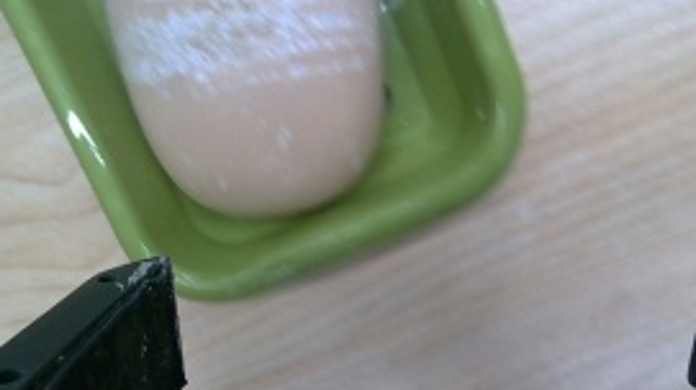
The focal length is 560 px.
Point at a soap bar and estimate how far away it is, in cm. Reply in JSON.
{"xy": [247, 39], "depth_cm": 10.9}
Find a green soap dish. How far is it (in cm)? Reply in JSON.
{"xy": [455, 121], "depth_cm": 13.7}
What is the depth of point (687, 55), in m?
0.139
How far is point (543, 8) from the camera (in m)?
0.139
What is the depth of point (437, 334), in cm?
16.0
